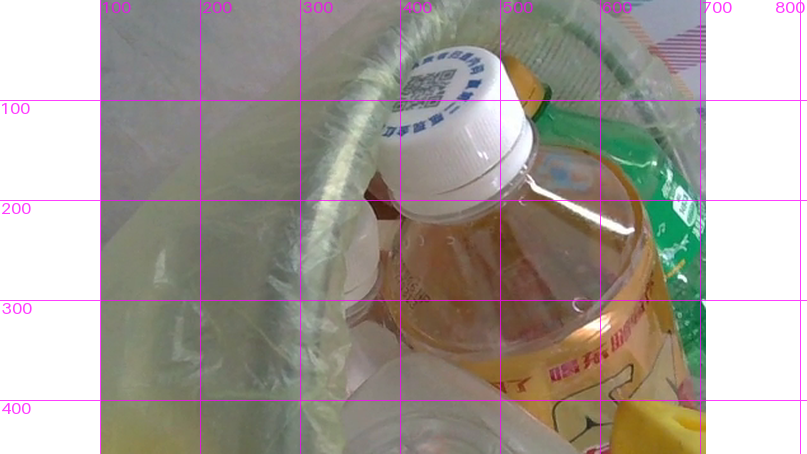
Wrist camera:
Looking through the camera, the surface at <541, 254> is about 11.8 cm away.
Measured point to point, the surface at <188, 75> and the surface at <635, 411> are 37.3 cm apart.
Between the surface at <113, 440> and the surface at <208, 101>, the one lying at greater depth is the surface at <208, 101>.
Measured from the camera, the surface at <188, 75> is 36.5 cm away.
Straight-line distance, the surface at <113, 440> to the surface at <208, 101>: 34.2 cm.
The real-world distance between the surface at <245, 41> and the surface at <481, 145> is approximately 36.2 cm.
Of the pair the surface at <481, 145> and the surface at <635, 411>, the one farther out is the surface at <481, 145>.
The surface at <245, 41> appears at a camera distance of 40.7 cm.
